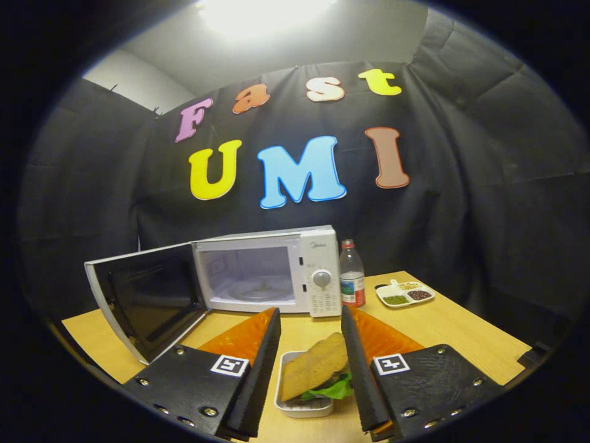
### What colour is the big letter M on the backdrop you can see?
Light blue

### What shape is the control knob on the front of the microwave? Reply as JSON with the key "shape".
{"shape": "round"}

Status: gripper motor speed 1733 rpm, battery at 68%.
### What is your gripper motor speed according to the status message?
1733 rpm

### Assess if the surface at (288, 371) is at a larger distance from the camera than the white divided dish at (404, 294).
nope

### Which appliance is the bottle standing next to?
The microwave

